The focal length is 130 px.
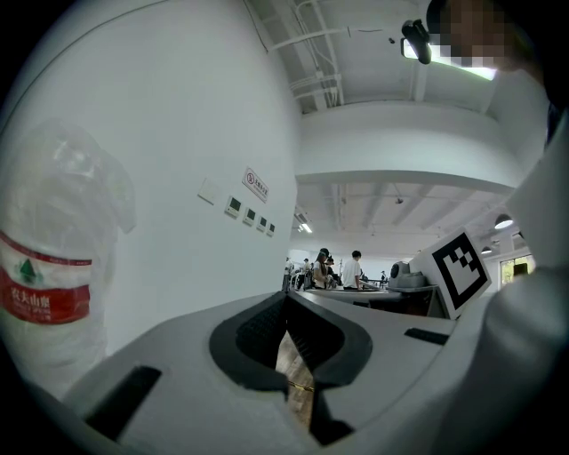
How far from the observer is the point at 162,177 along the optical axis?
1.116 ft

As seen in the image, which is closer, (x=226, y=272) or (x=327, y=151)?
(x=226, y=272)

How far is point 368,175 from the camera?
3.774 ft

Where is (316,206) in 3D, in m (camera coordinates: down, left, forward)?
(-0.559, -0.968, 3.806)

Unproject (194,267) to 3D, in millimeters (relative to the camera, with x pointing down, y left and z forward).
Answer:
(165, 356, 467)

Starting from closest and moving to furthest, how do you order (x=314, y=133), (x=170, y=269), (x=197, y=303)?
(x=170, y=269) → (x=197, y=303) → (x=314, y=133)

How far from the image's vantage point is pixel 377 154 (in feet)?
3.566

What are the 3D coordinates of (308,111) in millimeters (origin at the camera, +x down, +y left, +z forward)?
(-1792, -383, 1710)

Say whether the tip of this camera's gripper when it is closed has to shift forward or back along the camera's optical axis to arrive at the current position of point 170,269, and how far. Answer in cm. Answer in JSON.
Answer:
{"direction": "forward", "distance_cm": 26.7}

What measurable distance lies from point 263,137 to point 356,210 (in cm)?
348.0

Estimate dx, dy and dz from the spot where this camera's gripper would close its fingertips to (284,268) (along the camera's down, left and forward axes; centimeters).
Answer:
(35.5, 0.3, 112.7)

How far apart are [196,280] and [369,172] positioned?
1.534 meters

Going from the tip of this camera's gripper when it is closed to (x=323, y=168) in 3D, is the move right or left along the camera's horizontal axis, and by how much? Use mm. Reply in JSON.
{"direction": "right", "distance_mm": 403}

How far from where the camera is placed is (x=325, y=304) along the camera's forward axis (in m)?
0.082

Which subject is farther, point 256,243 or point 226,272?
point 256,243

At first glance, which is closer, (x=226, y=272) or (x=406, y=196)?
(x=226, y=272)

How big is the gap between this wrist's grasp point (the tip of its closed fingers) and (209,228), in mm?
537

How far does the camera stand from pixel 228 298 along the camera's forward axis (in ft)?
2.064

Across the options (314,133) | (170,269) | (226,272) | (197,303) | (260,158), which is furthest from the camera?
(314,133)

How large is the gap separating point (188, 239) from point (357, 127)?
75.87 inches

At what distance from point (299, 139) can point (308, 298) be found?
1.834 metres

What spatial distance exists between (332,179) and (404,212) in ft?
10.286

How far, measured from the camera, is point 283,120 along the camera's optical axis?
1106 millimetres

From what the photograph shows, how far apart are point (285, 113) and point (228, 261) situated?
146.7 centimetres

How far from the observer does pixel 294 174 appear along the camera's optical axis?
1412mm

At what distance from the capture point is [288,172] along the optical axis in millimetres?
1261

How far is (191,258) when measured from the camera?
1.504 ft
